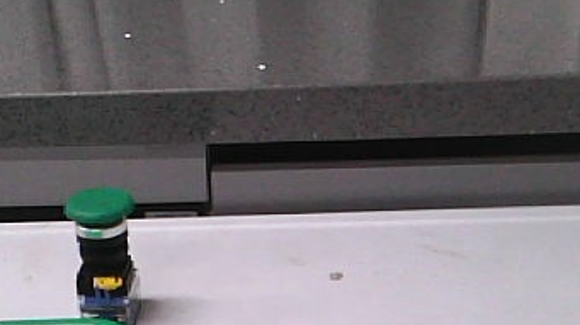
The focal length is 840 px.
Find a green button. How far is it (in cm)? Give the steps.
Position in the image: (101, 205)
Edge pixels: (65, 207), (133, 207)
Size in the image = 133 - 65 = 68 px
Physical size ~ 3.7 cm
Depth = focal length * physical size / size in the image = 840 * 3.7 / 68 = 45.7 cm
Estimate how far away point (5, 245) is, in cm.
59.4
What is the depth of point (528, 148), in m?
0.602
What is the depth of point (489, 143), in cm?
60.2
